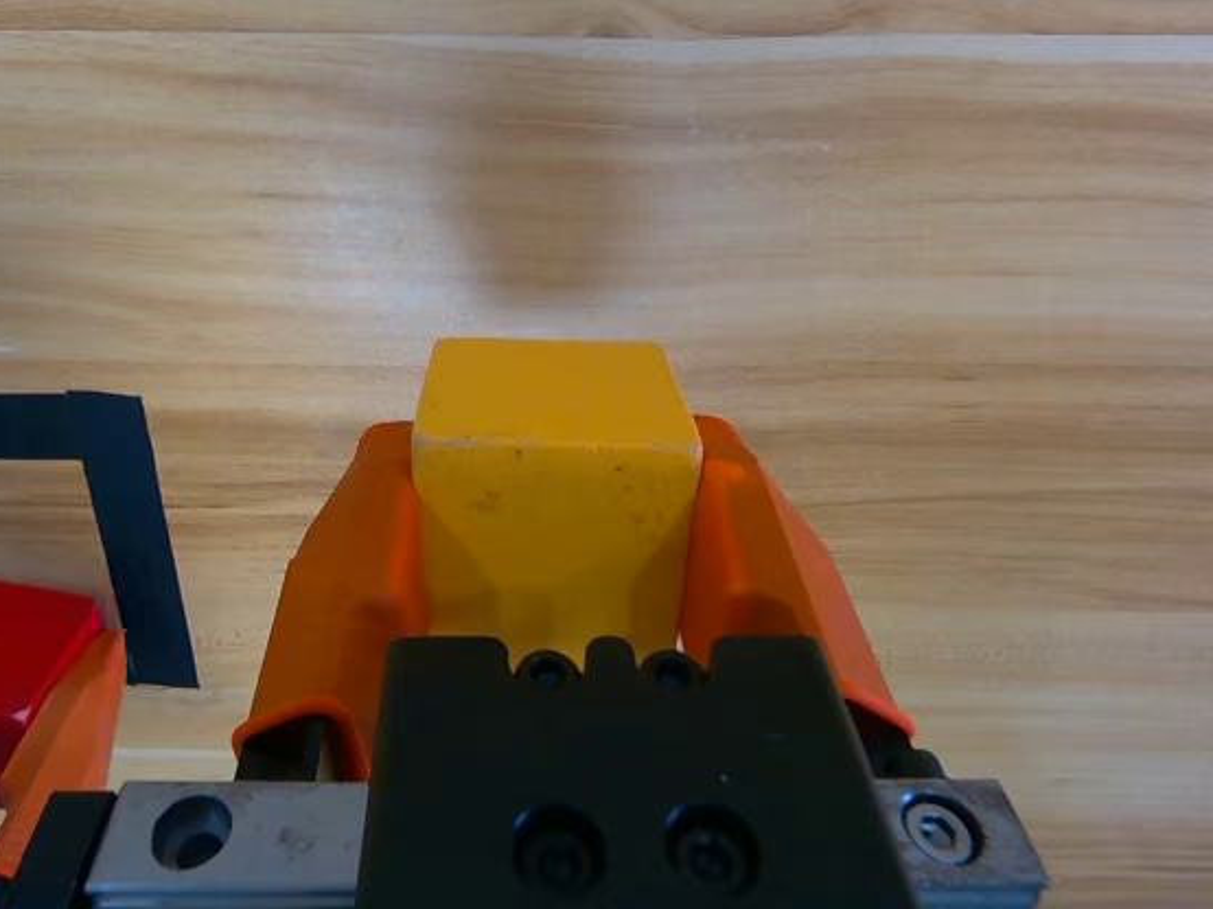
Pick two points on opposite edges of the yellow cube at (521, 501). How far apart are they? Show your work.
Physical size: about 3.8 cm
Edges: (421, 501), (692, 501)
Apparent size = 692 - 421 = 271 px
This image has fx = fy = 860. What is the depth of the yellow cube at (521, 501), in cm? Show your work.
Depth = focal length * physical size / apparent size = 860 * 3.8 / 271 = 12.1 cm
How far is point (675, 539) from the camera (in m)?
0.124
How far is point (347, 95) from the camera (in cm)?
18.8
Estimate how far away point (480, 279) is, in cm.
20.7
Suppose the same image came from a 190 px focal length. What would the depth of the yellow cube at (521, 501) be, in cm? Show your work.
Depth = focal length * physical size / apparent size = 190 * 3.8 / 271 = 2.7 cm
